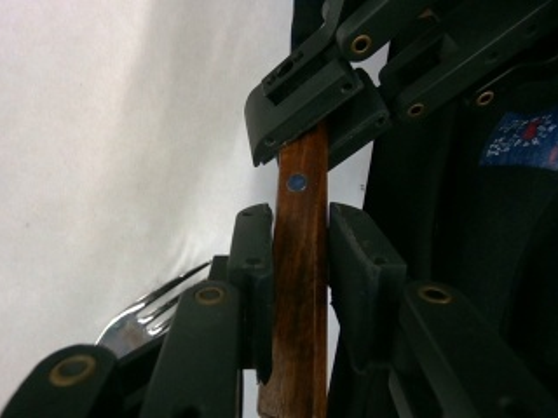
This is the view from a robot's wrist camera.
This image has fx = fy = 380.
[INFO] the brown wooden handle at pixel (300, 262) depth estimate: 4 in
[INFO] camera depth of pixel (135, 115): 6 in
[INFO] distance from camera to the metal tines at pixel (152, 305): 6 in
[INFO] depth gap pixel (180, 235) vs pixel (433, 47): 2 in
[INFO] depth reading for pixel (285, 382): 3 in
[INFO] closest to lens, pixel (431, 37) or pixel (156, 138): pixel (431, 37)
